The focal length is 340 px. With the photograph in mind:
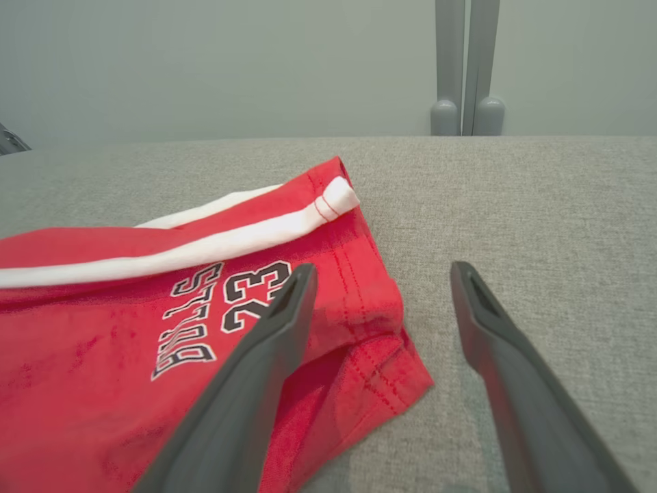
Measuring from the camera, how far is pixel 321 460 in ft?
0.370

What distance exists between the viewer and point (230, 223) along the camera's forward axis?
0.548ft

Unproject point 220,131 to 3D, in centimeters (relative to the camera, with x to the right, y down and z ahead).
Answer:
(-19.9, -21.4, 65.7)

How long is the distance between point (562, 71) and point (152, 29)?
0.590 m

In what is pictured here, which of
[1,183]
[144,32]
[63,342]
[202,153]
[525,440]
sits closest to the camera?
[525,440]

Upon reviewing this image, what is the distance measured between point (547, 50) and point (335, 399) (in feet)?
1.608

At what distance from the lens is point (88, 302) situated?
0.168 m

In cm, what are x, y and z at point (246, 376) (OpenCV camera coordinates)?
(-1.7, 2.7, 7.3)

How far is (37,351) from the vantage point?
0.492 ft

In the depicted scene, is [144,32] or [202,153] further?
[144,32]

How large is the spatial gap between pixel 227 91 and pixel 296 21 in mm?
179

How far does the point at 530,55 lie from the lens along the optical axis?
0.400 meters

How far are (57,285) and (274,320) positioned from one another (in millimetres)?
131

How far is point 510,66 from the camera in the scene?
0.418 metres

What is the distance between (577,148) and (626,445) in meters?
0.172

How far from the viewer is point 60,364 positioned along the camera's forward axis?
0.146m

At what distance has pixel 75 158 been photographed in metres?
0.352

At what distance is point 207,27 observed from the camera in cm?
50.2

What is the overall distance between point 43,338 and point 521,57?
1.736 feet

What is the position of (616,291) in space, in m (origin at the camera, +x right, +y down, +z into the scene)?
(0.122, 0.019, 0.128)

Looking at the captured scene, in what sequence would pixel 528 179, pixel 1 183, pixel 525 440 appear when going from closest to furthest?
pixel 525 440 → pixel 528 179 → pixel 1 183

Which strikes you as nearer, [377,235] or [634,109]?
[377,235]
